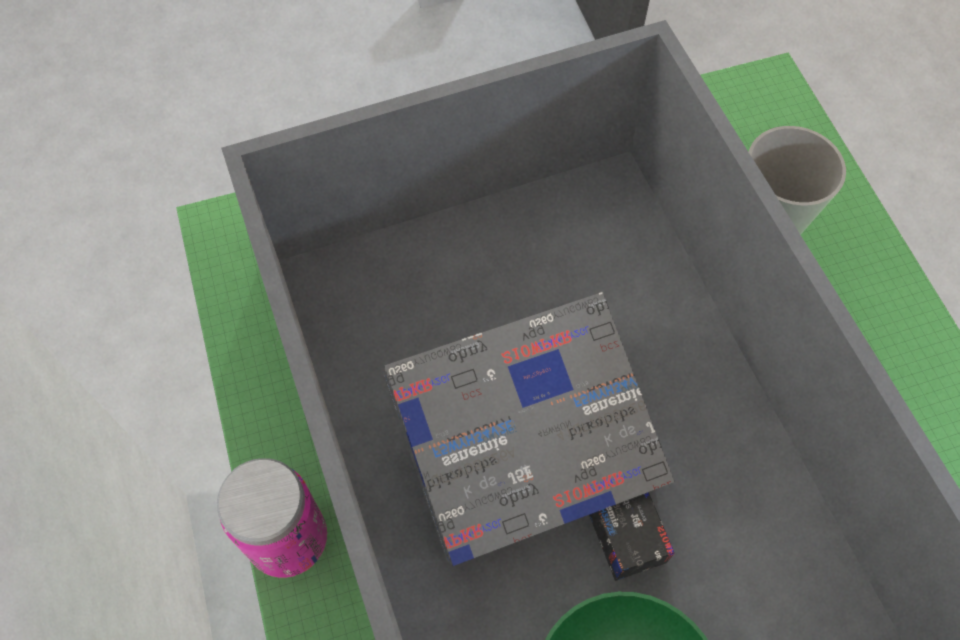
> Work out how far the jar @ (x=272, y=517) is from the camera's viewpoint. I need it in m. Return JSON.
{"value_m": 0.676}
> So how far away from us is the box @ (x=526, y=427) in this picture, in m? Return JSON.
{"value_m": 0.747}
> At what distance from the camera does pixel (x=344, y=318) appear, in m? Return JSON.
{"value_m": 0.878}
